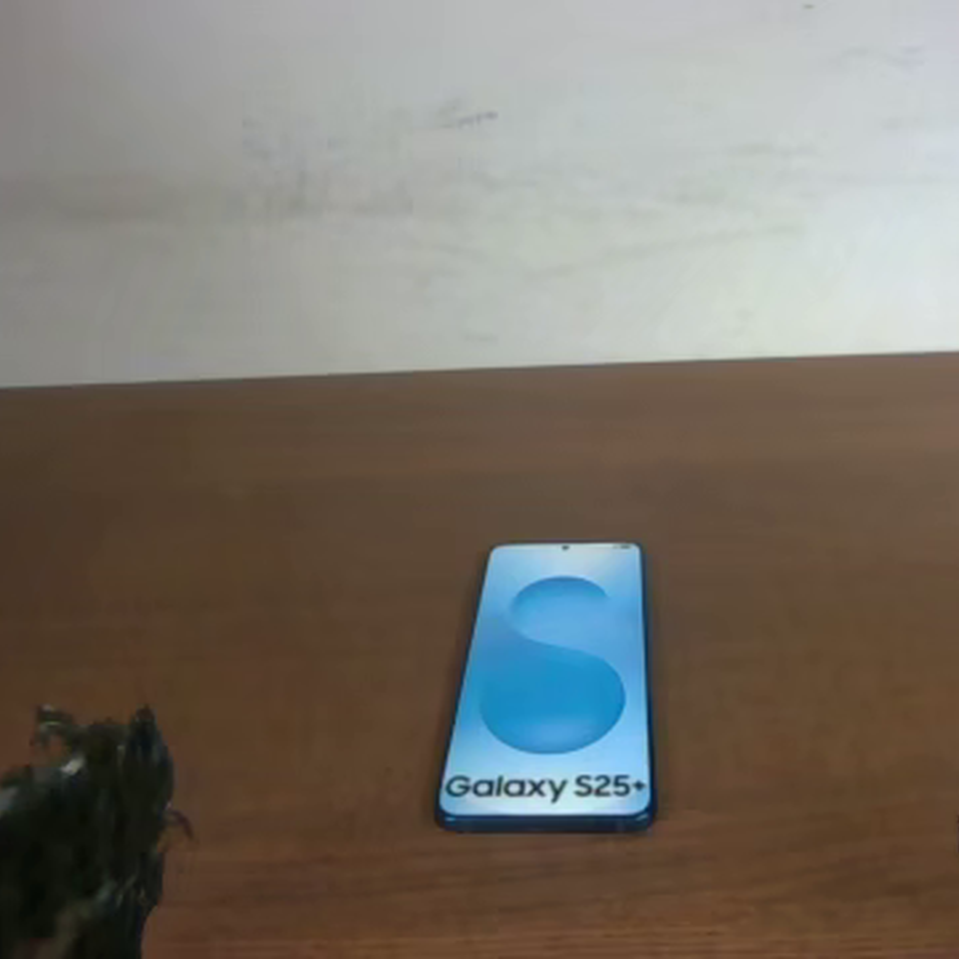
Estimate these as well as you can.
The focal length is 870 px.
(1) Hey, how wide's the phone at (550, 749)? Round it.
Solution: about 0.07 m
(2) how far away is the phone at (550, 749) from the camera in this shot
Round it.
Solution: about 0.32 m
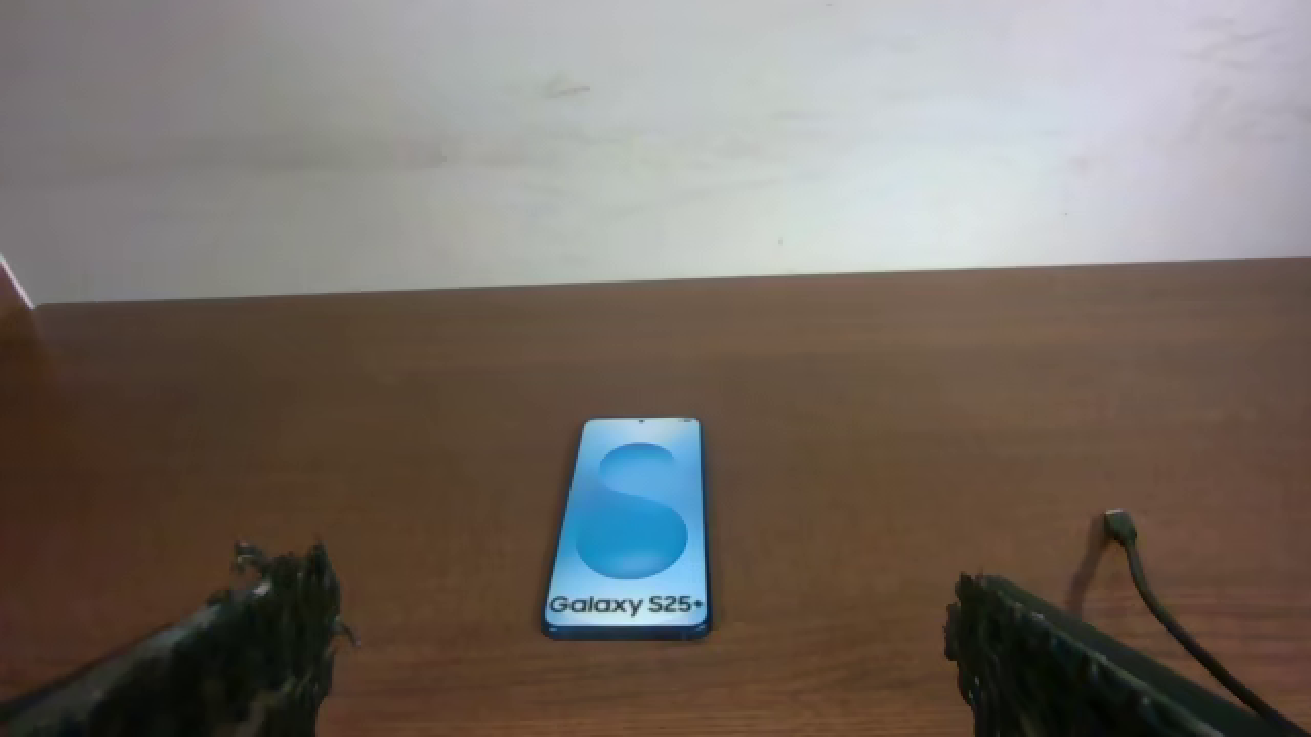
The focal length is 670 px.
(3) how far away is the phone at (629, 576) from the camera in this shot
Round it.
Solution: about 0.32 m
